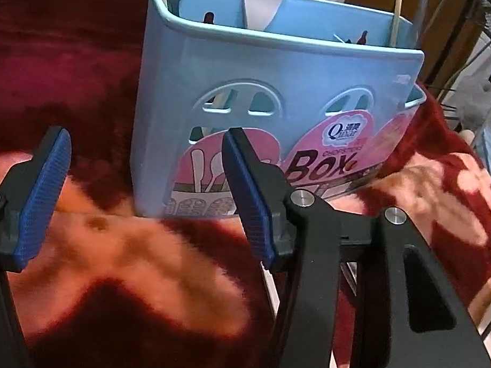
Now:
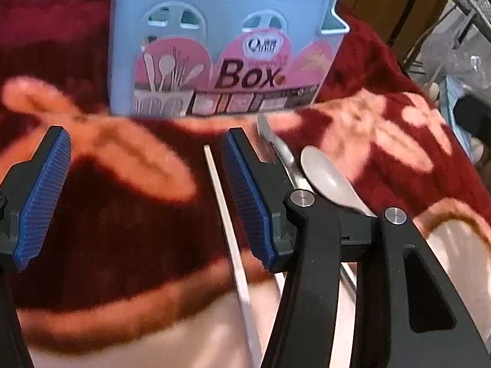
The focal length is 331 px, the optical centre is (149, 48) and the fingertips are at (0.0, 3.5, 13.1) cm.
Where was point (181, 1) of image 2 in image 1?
[255, 81]
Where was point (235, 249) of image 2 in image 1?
out of view
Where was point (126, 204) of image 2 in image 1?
[161, 345]
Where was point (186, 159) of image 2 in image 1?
[237, 278]
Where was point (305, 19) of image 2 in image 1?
[392, 93]
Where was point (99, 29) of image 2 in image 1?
[119, 89]
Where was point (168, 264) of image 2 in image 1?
out of view
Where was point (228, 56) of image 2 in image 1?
[303, 148]
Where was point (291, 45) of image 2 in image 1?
[374, 125]
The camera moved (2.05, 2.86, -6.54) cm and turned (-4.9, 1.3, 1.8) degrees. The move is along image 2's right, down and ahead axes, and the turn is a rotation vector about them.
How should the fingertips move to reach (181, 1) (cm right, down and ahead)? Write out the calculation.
Same point in image 1: (255, 81)
Lens distortion: small
Without the rotation = (255, 81) rotated by (4.9, -1.3, -1.8) degrees = (247, 49)
Parallax in x = 247 - 181 = 66 px
Pixels from centre = 247 - 149 = 98 px
Depth = (focal length × move right - pixels from centre × move ahead) / parallax = (331 × 2.05 - 98 × (-6.54)) / 66 = (678.55 - (-640.92)) / 66 = 1319.47 / 66 = 20.0 cm
Right of the camera = (x - centre x) × depth / focal length = (181 - 149) × 20.0 / 331 = 1.9 cm
Down from the camera = (y - centre y) × depth / focal length = (1 - 48) × 20.0 / 331 = -2.8 cm
From the fingertips = (right, down, depth) - fingertips = (1.9, -2.8, 20.0) - (0.0, 3.5, 13.1) = (1.9, -6.3, 6.9) cm
Between the fingers? no
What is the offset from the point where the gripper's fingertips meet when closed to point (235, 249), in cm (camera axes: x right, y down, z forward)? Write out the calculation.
Same point in image 1: out of view, so can't triangulate
Depth by eye ≈ 15.4 cm
Right of the camera ≈ 4.7 cm
Down from the camera ≈ 11.1 cm
From the fingertips = (right, down, depth) - fingertips = (4.7, 11.1, 15.4) - (0.0, 3.5, 13.1) = (4.7, 7.6, 2.3) cm
Between the fingers? no
